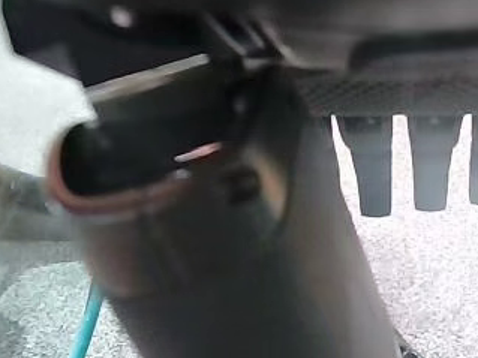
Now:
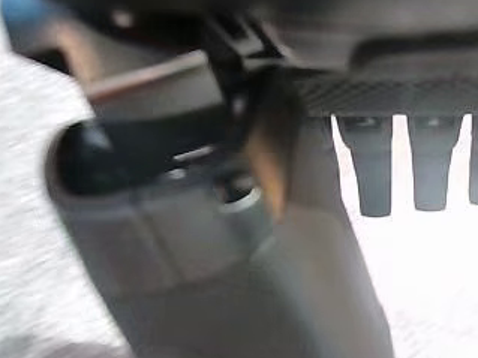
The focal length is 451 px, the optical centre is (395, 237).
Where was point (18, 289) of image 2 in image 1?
hidden
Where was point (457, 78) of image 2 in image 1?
on the gripper
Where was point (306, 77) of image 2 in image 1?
on the gripper
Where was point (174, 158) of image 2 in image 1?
on the gripper
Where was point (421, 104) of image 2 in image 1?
on the gripper
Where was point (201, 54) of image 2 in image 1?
on the gripper
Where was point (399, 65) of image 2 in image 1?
on the gripper
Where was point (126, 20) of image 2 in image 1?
on the gripper
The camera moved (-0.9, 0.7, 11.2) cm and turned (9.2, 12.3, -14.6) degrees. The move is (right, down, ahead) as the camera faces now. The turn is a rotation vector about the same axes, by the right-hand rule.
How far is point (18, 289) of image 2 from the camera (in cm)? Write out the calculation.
Same point in image 1: hidden, so can't triangulate
Estimated depth ≈ 44.3 cm
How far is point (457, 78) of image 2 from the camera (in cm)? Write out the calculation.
Same point in image 1: it moves with the camera, so can't triangulate
Estimated depth ≈ 6.6 cm
